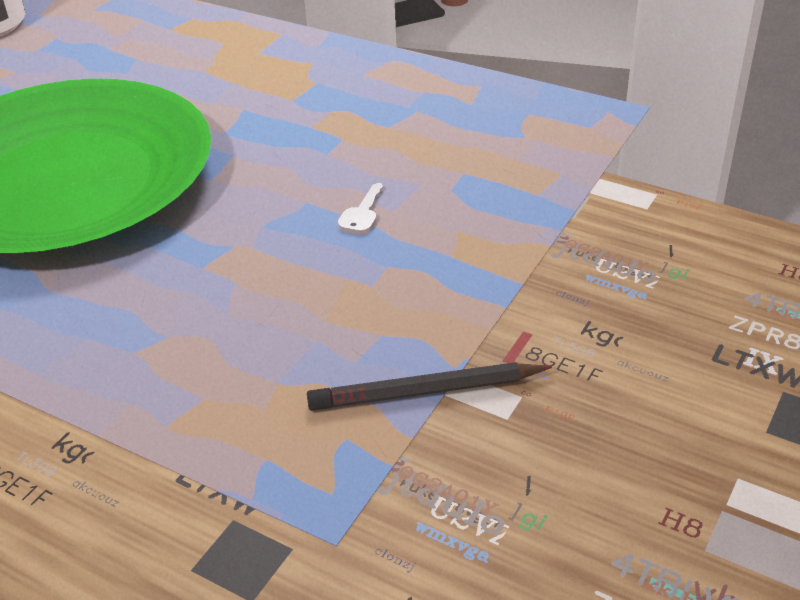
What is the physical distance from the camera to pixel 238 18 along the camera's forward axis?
2.724 ft

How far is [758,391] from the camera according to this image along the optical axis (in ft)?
1.68

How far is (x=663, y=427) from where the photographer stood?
49.6cm

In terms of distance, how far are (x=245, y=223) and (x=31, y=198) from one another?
137mm

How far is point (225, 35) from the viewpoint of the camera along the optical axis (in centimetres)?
81.0

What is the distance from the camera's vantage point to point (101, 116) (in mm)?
709

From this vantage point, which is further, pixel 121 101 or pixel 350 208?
pixel 121 101

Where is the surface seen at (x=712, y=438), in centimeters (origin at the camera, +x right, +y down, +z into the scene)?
(14.5, 6.4, 49.0)

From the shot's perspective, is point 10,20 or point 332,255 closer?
point 332,255

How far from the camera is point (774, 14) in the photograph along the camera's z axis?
91.43 inches

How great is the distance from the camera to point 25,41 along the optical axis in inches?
32.06

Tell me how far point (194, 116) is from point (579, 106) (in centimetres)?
25.6

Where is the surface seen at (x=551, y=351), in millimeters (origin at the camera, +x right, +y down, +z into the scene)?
(77, 26, 537)

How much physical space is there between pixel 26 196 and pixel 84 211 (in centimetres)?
4.4

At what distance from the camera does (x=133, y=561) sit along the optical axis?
451mm

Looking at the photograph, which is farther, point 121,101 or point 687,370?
point 121,101

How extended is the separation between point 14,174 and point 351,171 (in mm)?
214

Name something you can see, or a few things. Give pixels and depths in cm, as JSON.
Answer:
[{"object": "pencil", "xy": [420, 385], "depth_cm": 51.0}]
